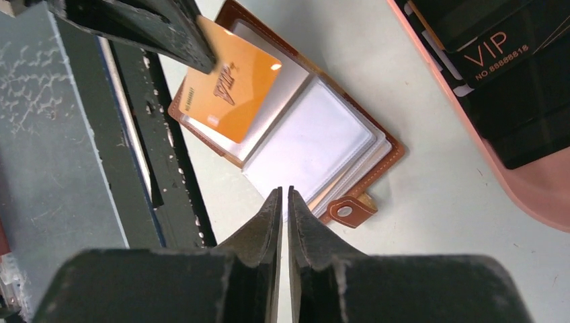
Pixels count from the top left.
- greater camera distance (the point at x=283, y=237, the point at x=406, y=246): The point at x=283, y=237.
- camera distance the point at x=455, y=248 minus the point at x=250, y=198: -67 mm.
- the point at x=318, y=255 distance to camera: 71 mm.
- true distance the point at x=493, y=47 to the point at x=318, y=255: 150 mm.
